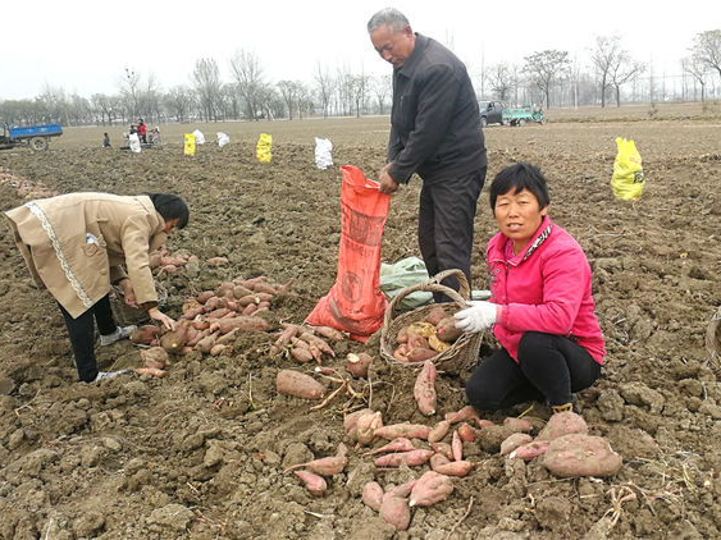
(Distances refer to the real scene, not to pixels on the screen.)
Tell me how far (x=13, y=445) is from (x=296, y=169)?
862 centimetres

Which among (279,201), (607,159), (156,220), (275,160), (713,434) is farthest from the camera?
(275,160)

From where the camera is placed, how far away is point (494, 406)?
7.75 ft

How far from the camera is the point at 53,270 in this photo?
297cm

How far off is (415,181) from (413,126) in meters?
5.75

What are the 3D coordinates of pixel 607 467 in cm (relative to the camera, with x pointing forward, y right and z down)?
(181, 84, 67)

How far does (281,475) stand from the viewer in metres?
2.19

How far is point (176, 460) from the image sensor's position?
7.80 feet

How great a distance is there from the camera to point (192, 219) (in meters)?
6.72

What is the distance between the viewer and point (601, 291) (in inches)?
146

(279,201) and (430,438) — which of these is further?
(279,201)

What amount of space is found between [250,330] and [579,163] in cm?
807

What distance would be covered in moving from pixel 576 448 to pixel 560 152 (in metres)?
11.3

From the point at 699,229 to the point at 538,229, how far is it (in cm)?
364

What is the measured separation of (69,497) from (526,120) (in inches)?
1205

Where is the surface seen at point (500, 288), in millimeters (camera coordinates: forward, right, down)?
(2458, 638, 85)

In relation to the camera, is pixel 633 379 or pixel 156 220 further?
pixel 156 220

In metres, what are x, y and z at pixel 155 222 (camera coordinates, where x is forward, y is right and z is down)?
(3.24, -1.18, -0.28)

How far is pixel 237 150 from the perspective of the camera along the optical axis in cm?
1633

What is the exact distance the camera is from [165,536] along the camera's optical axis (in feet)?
6.31

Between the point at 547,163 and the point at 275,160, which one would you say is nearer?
the point at 547,163

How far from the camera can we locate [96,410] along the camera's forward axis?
2807 millimetres

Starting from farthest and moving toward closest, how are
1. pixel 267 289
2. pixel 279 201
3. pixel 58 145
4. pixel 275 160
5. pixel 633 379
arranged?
pixel 58 145, pixel 275 160, pixel 279 201, pixel 267 289, pixel 633 379
